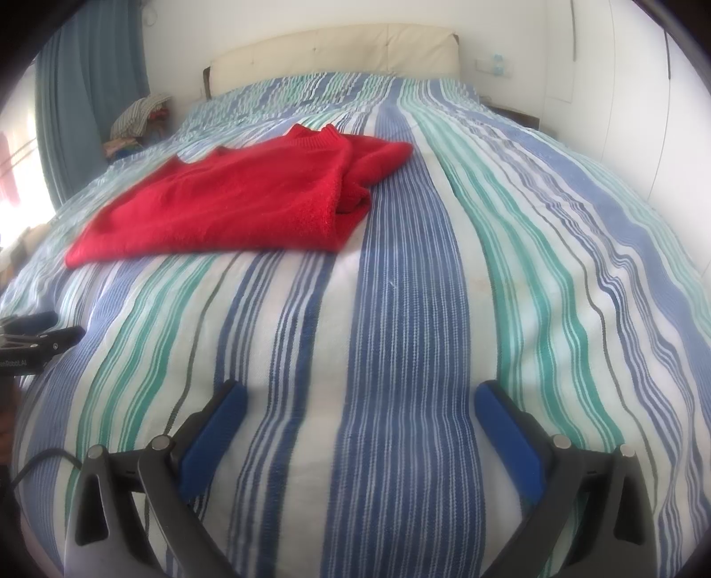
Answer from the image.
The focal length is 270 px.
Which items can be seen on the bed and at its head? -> Striped bedspread, red garment, cream headboard
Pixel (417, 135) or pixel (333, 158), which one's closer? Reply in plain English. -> Pretty sure it's pixel (333, 158).
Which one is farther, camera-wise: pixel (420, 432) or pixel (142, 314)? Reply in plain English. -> I'd go with pixel (142, 314).
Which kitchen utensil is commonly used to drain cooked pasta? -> A colander
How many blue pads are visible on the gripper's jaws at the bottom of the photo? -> Two
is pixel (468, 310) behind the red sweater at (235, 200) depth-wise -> No
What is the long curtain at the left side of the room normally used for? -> It is normally used to cover a window in order to block light and provide privacy.
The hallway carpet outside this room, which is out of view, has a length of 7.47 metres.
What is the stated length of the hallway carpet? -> 7.47 metres
